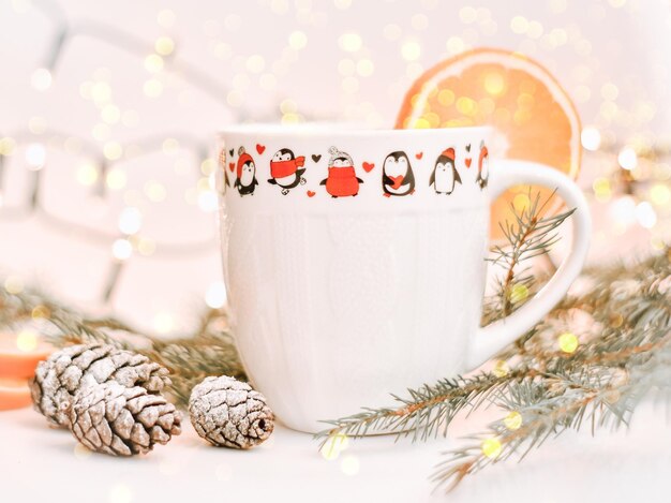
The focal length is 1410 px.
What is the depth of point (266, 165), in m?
0.42
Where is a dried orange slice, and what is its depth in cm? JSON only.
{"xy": [503, 108], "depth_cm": 52.8}
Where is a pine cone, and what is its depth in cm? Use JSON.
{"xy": [88, 372], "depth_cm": 43.4}
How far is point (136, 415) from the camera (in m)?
0.41
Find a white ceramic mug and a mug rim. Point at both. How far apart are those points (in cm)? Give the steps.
White ceramic mug: at (367, 260), depth ≈ 41.5 cm
Mug rim: at (339, 130), depth ≈ 47.8 cm
Difference across the image ≈ 4.4 cm
Depth difference = 47.8 - 41.5 = 6.3 cm
Total distance = sqrt(difference across the image^2 + depth difference^2) = sqrt(4.4^2 + 6.3^2) = 7.7 cm
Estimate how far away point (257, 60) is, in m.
0.68
